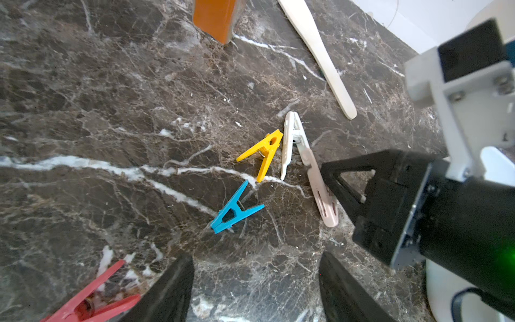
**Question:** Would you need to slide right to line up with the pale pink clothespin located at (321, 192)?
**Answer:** Yes.

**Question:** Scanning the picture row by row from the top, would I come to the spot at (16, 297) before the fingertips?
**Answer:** No.

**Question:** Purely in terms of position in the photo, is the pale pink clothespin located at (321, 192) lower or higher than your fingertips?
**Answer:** Higher.

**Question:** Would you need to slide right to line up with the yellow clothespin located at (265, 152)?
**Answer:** Yes.

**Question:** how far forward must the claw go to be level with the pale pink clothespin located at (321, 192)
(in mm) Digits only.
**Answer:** 98

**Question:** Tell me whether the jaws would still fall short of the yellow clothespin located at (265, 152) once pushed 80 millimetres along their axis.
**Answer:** Yes.

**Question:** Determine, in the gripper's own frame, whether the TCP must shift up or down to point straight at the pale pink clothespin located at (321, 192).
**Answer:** down

